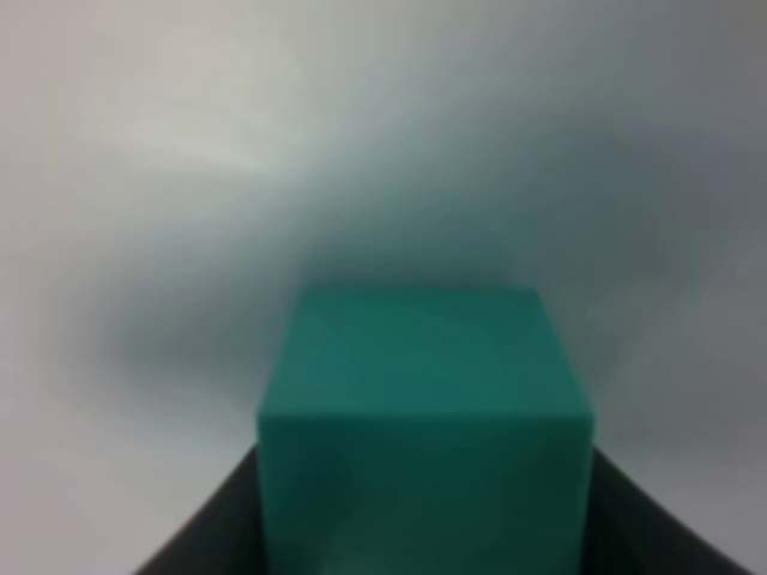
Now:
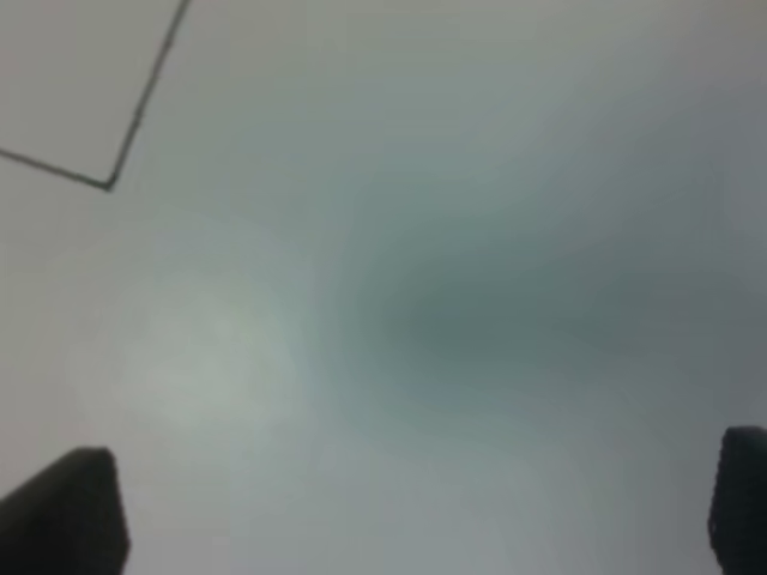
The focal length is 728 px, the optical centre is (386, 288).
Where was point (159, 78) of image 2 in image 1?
out of view
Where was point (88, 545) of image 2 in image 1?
on the gripper
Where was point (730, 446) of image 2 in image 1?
on the gripper
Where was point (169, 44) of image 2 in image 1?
out of view
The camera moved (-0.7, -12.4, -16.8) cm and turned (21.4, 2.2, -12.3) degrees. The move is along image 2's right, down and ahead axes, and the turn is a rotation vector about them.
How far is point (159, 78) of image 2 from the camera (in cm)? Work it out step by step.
In image 1: out of view, so can't triangulate
Estimated depth: about 27.7 cm
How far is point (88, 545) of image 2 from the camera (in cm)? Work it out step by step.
In image 1: it moves with the camera, so can't triangulate
Estimated depth: about 10.7 cm
